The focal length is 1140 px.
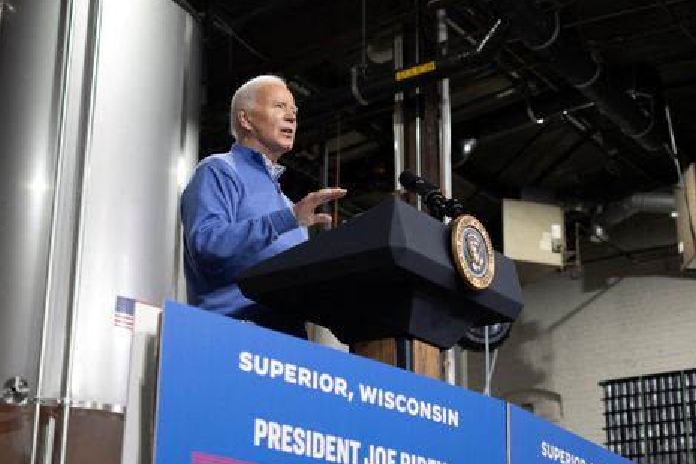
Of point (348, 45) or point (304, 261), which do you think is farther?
point (348, 45)

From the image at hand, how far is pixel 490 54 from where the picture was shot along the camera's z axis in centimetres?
787

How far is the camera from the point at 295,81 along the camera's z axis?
31.9ft

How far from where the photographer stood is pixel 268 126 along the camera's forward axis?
2960 millimetres

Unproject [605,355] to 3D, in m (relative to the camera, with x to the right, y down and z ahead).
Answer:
(2.90, 1.41, 13.14)

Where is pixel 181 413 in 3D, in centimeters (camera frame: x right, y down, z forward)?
(-26, 28, 174)

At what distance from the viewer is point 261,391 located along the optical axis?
187 centimetres

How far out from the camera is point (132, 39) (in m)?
6.42

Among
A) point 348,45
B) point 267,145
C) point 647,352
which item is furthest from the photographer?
point 647,352

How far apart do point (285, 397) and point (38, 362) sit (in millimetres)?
3910

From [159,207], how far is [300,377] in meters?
4.39

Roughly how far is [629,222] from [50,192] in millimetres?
8828

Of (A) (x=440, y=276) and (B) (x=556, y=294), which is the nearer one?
(A) (x=440, y=276)

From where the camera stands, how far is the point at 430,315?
245 cm

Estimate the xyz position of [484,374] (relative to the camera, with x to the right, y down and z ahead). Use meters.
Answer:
(1.66, 1.76, 14.10)

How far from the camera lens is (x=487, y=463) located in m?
2.32

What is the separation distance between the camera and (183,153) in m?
6.57

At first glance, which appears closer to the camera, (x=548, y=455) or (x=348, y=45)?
(x=548, y=455)

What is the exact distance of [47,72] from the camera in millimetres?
6272

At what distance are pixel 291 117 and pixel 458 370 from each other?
10.0 meters

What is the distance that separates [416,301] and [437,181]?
6038mm

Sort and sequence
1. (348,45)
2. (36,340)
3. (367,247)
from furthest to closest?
1. (348,45)
2. (36,340)
3. (367,247)

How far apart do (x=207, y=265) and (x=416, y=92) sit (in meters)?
5.97
